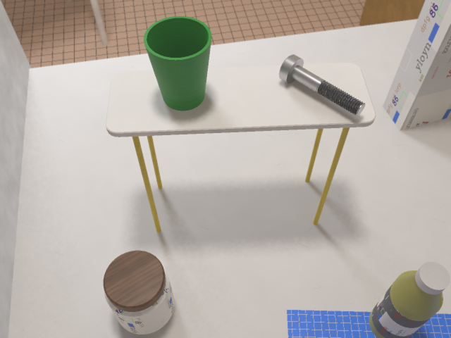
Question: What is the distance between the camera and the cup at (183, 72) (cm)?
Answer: ~43.8 centimeters

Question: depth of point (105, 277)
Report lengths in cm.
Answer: ~52.7 centimeters

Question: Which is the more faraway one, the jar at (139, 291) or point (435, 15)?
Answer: Point (435, 15)

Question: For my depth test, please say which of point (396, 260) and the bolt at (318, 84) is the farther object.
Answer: Point (396, 260)

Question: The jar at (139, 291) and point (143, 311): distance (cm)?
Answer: ~2.4 centimeters

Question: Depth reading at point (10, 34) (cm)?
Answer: ~79.1 centimeters

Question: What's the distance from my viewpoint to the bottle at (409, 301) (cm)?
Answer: ~48.4 centimeters

